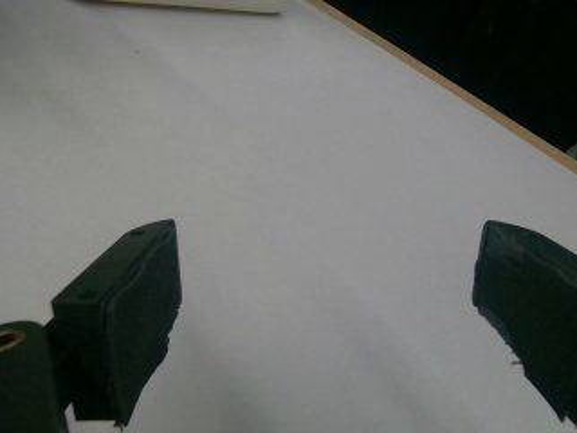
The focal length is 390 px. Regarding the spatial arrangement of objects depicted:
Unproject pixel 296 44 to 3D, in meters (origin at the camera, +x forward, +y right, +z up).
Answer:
(0.399, 0.008, 0.176)

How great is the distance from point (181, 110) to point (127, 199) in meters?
0.09

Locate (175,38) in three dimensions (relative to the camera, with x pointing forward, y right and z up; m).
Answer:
(0.330, -0.095, 0.150)

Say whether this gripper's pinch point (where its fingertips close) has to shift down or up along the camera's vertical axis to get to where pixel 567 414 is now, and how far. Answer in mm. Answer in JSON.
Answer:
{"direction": "down", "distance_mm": 29}

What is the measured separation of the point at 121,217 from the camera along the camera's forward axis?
0.18 m

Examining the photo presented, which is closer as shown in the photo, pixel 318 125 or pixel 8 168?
pixel 8 168

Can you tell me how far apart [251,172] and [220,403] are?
0.13 meters

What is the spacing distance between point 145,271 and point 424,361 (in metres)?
0.14

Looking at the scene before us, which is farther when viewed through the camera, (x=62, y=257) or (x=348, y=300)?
(x=348, y=300)

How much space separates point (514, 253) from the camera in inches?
3.24

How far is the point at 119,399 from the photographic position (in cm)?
6.7

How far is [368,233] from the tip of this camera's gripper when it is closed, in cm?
11.3

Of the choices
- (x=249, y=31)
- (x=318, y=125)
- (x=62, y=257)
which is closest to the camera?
(x=62, y=257)

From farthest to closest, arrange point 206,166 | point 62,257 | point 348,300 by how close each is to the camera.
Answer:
point 206,166 → point 348,300 → point 62,257

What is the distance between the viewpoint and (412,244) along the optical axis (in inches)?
8.81

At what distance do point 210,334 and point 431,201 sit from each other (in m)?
0.18

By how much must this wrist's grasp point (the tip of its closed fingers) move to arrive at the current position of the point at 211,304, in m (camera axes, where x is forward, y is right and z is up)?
(0.050, -0.042, -0.030)

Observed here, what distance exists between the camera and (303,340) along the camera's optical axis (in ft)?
0.53

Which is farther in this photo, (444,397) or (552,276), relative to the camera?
(444,397)

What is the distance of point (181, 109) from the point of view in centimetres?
25.8

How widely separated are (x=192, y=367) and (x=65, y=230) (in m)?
0.08

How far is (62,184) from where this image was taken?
0.605ft

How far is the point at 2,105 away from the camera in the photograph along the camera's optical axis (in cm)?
21.3

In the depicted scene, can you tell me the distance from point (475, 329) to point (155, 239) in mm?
169

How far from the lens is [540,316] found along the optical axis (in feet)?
0.25

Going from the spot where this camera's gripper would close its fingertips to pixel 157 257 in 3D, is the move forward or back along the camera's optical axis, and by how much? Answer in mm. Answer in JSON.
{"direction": "back", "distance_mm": 29}

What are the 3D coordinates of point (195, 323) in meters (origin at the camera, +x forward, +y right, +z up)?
(0.153, -0.036, -0.042)
